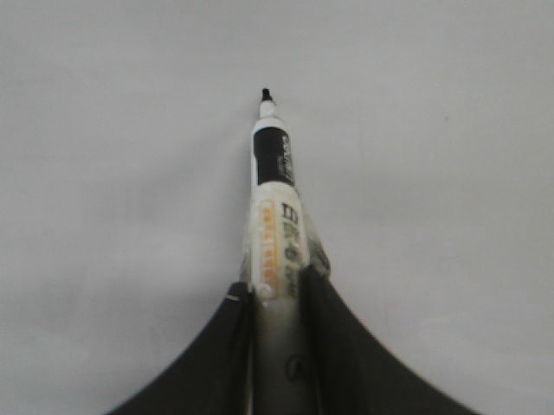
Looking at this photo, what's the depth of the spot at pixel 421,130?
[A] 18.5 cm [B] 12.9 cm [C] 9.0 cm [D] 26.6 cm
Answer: [A] 18.5 cm
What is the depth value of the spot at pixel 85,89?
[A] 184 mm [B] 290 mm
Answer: [A] 184 mm
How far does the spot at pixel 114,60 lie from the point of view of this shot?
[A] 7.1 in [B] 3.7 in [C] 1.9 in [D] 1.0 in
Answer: [A] 7.1 in
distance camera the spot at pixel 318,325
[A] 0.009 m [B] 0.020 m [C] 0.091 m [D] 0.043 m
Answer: [C] 0.091 m
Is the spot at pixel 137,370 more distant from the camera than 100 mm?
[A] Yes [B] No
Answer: [A] Yes
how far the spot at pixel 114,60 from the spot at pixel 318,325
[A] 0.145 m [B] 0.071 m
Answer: [A] 0.145 m
